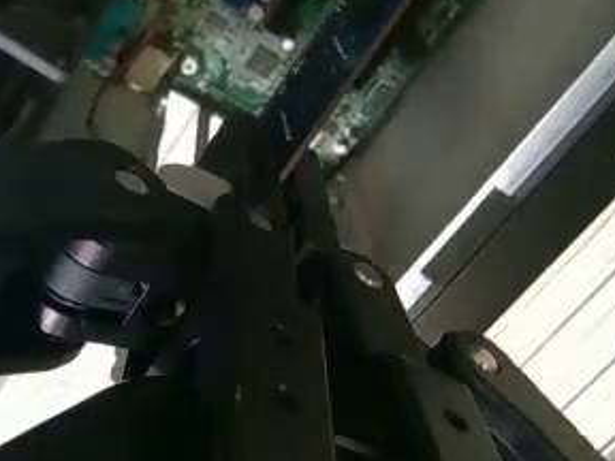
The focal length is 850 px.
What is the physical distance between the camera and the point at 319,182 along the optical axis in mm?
147

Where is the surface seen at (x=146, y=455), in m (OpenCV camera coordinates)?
(-0.015, 0.021, 0.079)

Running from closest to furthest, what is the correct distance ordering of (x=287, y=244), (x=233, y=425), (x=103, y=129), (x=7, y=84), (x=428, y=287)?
(x=233, y=425)
(x=287, y=244)
(x=7, y=84)
(x=428, y=287)
(x=103, y=129)

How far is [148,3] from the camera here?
1.110 feet

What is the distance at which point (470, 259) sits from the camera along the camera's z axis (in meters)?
0.225

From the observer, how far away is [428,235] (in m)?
0.284

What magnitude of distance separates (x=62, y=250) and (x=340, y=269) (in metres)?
0.041

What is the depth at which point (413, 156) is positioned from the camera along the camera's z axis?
327 mm

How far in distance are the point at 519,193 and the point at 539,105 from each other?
2.38 inches

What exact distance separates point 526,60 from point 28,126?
166 mm

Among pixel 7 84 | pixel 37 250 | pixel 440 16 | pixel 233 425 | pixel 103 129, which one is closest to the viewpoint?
pixel 233 425

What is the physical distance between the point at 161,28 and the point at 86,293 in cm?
25.7

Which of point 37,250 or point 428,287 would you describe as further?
point 428,287

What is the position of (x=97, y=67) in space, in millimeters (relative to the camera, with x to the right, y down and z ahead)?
(-80, -62, 314)

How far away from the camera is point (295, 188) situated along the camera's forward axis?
0.461 ft

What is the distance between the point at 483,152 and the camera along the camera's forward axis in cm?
28.1

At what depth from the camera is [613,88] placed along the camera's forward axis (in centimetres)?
20.6

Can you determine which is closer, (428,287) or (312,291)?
(312,291)

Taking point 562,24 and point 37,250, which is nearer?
point 37,250

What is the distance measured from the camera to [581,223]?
0.222m

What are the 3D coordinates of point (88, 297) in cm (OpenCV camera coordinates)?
(-2.7, 0.8, 10.4)

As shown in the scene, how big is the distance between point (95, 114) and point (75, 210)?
17.6 centimetres
